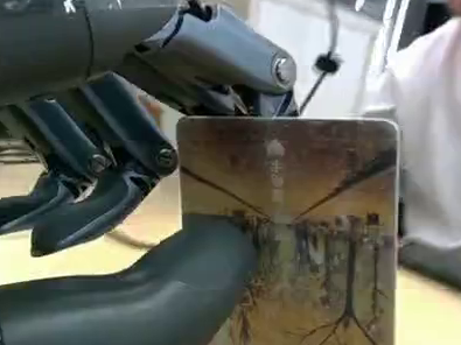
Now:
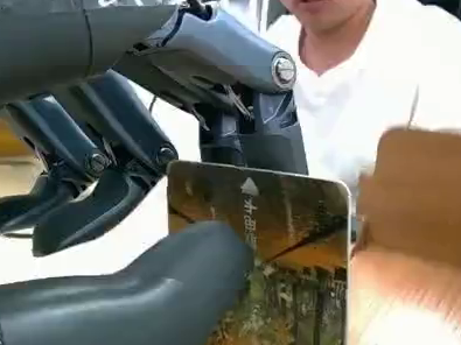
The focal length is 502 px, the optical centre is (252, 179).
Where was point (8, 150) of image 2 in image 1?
hidden
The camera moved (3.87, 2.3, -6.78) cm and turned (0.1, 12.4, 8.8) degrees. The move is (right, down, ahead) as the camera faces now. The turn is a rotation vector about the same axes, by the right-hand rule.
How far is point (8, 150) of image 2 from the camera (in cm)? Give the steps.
In image 1: hidden, so can't triangulate
Depth ~ 91.4 cm
